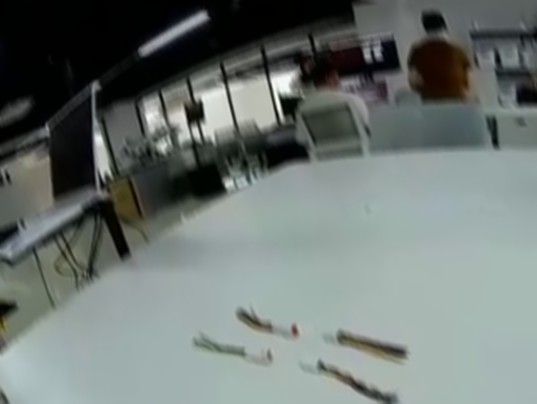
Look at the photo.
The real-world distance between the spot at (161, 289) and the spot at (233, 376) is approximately 0.9 feet.
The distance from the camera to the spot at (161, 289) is 1.7 feet.
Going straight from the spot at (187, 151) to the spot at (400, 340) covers 18.6 feet.
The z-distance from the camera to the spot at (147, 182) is 16.7 feet.
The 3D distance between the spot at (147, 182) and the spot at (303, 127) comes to 10.5 feet.
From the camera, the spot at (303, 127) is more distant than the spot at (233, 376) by 7.7 feet.
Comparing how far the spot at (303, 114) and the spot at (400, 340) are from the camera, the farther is the spot at (303, 114).
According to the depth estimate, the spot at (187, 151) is 18.6 feet from the camera.
